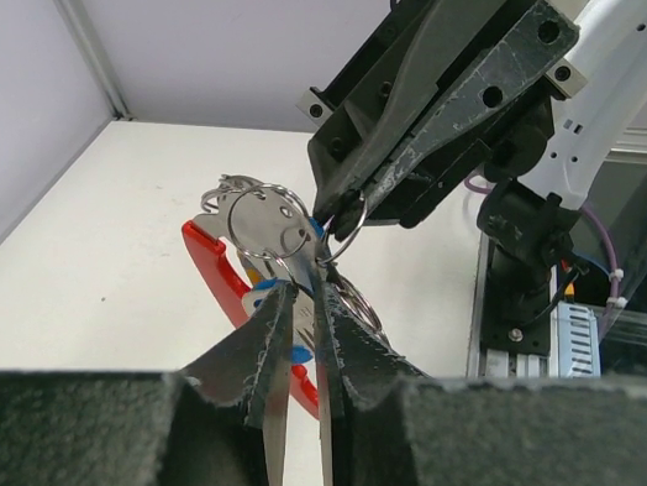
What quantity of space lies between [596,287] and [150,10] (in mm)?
778

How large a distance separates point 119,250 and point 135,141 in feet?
0.88

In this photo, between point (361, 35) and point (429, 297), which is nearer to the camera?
point (429, 297)

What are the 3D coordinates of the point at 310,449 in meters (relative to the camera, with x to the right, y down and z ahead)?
(-0.013, 0.203, 0.480)

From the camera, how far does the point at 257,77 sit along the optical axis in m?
0.82

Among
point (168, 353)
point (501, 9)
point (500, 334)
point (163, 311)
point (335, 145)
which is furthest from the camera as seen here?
point (163, 311)

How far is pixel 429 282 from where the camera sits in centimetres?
59.3

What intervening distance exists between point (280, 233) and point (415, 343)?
16.87 inches

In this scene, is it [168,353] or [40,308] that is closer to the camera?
[168,353]

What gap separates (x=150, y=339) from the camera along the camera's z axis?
58.6cm

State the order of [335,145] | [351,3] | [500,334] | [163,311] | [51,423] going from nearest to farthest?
[51,423]
[335,145]
[500,334]
[163,311]
[351,3]

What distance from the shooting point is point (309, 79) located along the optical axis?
0.80m

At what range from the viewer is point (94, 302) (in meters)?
0.63

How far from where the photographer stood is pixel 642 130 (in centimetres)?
71.8

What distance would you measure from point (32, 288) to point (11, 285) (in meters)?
0.04

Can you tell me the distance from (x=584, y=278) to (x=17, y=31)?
902mm

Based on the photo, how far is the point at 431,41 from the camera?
172 mm

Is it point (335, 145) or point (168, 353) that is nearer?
point (335, 145)

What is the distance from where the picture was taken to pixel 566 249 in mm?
490

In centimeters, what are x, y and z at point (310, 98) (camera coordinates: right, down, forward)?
(-0.6, -6.6, 21.8)

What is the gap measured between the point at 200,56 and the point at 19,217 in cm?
40.7

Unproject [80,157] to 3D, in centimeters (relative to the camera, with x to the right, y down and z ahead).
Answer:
(-44.3, -15.5, 85.9)

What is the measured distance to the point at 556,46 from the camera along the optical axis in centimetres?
17.8
